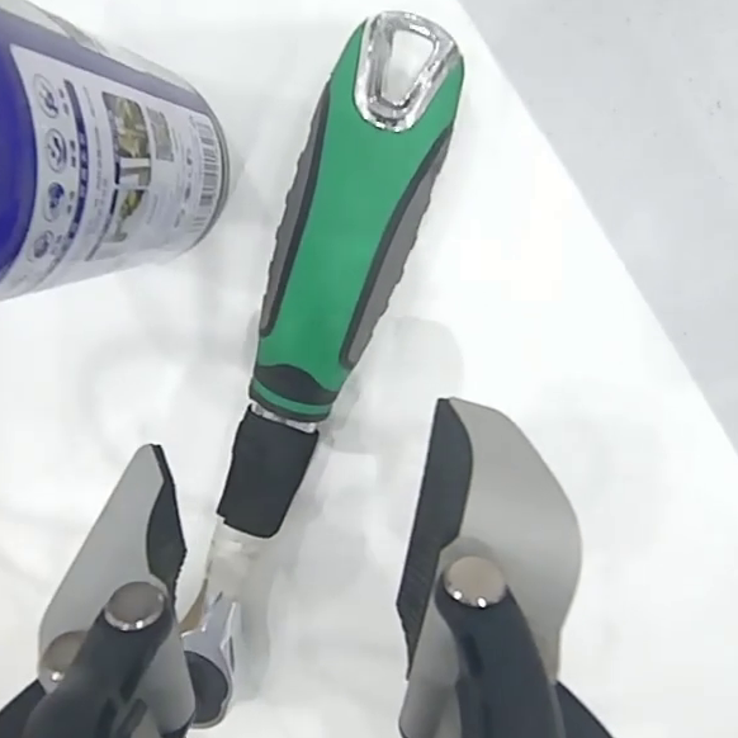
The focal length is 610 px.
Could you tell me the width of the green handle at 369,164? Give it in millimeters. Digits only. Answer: 30
